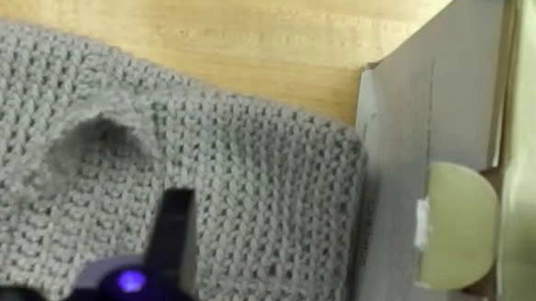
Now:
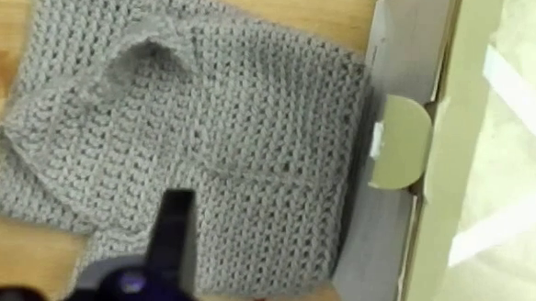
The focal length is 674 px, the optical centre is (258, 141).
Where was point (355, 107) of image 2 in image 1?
[352, 193]
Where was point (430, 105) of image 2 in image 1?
[492, 172]
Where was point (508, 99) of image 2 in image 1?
out of view
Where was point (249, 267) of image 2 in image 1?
out of view
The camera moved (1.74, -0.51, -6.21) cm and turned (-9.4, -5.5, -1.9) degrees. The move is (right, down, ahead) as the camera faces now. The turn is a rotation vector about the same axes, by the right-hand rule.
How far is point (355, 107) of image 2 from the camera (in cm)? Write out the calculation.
Same point in image 1: (352, 193)
Lens distortion: small
With the camera's turn undone = (352, 193) rotated by (9.4, 5.5, 1.9) degrees = (419, 86)
Parallax in x = 419 − 355 = 64 px
Pixels from centre = 419 − 258 = 161 px
Depth = (focal length × move right − pixels from centre × move ahead) / parallax = (674 × 1.74 − 161 × (-6.21)) / 64 = (1172.76 − (-999.81)) / 64 = 2172.57 / 64 = 33.9 cm
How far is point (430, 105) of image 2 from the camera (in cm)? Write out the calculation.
Same point in image 1: (492, 172)
Lens distortion: small
With the camera's turn undone = (492, 172) rotated by (9.4, 5.5, 1.9) degrees = (569, 69)
Parallax in x = 569 − 430 = 139 px
Pixels from centre = 569 − 258 = 311 px
Depth = (focal length × move right − pixels from centre × move ahead) / parallax = (674 × 1.74 − 311 × (-6.21)) / 139 = (1172.76 − (-1931.31)) / 139 = 3104.07 / 139 = 22.3 cm
